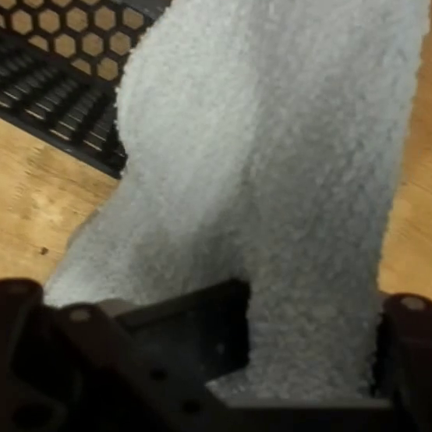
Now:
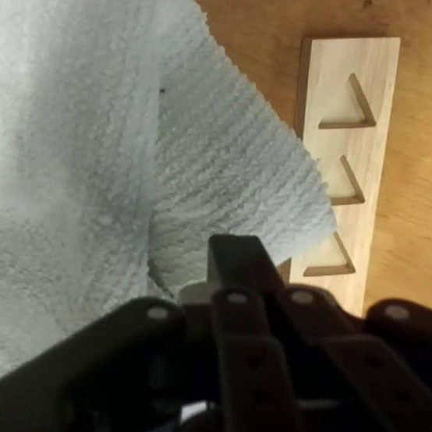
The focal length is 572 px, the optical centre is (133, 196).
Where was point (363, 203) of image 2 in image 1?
hidden
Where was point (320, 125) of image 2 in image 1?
hidden
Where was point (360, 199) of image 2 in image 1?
hidden
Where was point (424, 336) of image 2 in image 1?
on the gripper
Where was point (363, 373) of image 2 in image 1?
on the gripper
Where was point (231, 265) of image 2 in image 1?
on the gripper
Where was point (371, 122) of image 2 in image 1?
hidden
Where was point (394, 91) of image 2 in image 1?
[422, 56]
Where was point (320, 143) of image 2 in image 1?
hidden
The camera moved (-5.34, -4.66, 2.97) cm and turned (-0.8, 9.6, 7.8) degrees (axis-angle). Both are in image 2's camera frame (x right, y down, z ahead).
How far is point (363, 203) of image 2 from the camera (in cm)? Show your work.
In image 1: hidden, so can't triangulate
Depth ≈ 35.4 cm
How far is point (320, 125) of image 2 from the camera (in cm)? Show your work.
In image 1: hidden, so can't triangulate
Depth ≈ 33.6 cm
